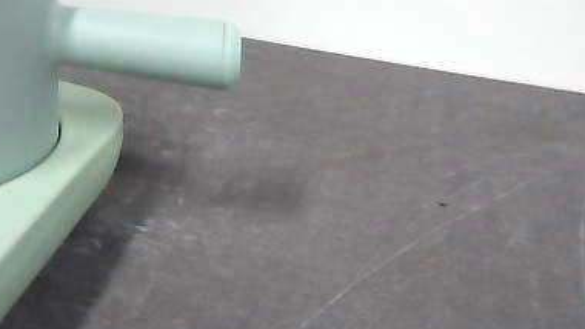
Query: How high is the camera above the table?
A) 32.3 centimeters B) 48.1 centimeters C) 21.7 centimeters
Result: C) 21.7 centimeters
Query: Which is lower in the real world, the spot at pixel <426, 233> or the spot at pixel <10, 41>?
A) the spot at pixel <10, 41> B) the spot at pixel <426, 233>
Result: B) the spot at pixel <426, 233>
